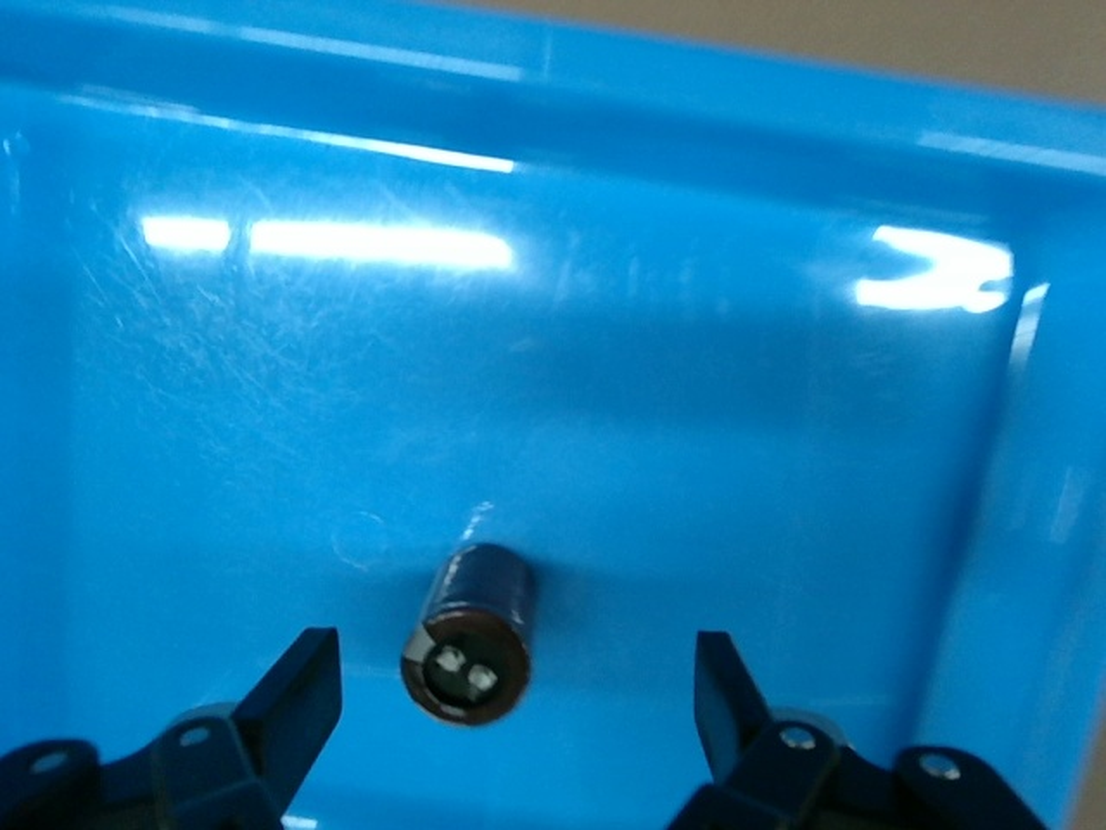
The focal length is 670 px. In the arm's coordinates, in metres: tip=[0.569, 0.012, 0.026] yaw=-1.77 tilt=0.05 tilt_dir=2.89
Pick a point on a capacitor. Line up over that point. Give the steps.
Capacitor: at (467, 656)
Where the gripper would land: (516, 675)
Error right in the image ≈ -0.010 m
Error up in the image ≈ 0.010 m
Image right, in the arm's axes = (cos(yaw), sin(yaw)) = (cos(-1.77), sin(-1.77)) = (-0.198, -0.980)
Image up, in the arm's axes = (-sin(yaw), cos(yaw)) = (0.980, -0.198)
Move = error right * image right + error up * image up = -0.010 * (-0.198, -0.980) + 0.010 * (0.980, -0.198) = (0.012, 0.008) m
New position = tip + move = (0.569, 0.012) + (0.012, 0.008) = (0.581, 0.020) m
Distance to move = sqrt(0.012^2 + 0.008^2) = 0.014 m
Lined up before the move (within 0.02 m)? 0.014 < 0.02, so yes
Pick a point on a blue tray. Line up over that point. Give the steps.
Blue tray: at (382, 284)
Where the gripper would land: (516, 675)
Error right in the image ≈ -0.035 m
Error up in the image ≈ 0.096 m
Image right, in the arm's axes = (cos(yaw), sin(yaw)) = (cos(-1.77), sin(-1.77)) = (-0.198, -0.980)
Image up, in the arm's axes = (-sin(yaw), cos(yaw)) = (0.980, -0.198)
Move = error right * image right + error up * image up = -0.035 * (-0.198, -0.980) + 0.096 * (0.980, -0.198) = (0.101, 0.015) m
New position = tip + move = (0.569, 0.012) + (0.101, 0.015) = (0.670, 0.027) m
Distance to move = sqrt(0.101^2 + 0.015^2) = 0.102 m
Lined up before the move (within 0.02 m)? 0.102 >= 0.02, so no
